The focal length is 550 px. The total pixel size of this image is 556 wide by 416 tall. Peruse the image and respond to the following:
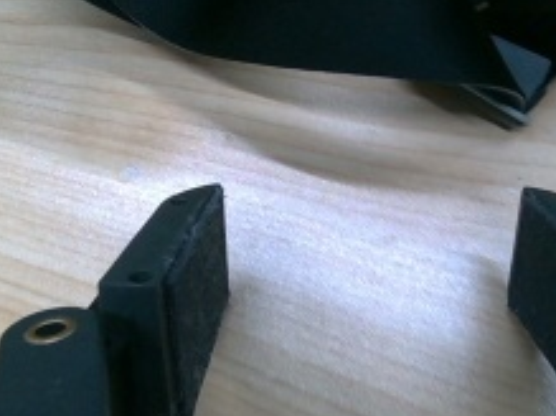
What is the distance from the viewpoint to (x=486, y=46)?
0.108 meters

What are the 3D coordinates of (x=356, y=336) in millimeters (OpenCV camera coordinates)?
(16, 25, 107)

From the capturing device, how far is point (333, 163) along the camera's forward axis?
126 mm

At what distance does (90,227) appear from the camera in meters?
0.123

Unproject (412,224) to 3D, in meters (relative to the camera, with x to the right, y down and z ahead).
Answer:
(0.029, 0.004, 0.117)

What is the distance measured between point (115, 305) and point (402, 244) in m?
0.066

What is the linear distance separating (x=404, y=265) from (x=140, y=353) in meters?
0.062

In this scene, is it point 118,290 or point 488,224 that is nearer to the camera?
point 118,290

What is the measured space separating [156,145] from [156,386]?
73 millimetres

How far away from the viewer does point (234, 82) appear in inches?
5.48

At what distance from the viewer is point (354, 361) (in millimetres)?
105

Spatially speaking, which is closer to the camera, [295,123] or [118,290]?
[118,290]

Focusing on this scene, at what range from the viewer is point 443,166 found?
12.3 cm

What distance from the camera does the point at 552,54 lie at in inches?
5.01

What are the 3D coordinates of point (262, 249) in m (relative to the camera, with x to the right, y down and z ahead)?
(-0.003, 0.009, 0.117)

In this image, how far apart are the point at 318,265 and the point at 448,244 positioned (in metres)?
0.028

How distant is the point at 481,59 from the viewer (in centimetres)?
10.6

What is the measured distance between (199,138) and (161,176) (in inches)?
0.50

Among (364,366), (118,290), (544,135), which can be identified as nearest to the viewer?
(118,290)

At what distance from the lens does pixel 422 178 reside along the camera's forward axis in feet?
0.400

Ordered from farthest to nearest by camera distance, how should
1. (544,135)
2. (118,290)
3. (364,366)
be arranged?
(544,135)
(364,366)
(118,290)

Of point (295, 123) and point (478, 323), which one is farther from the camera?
point (295, 123)

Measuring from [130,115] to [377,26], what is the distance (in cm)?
6.4
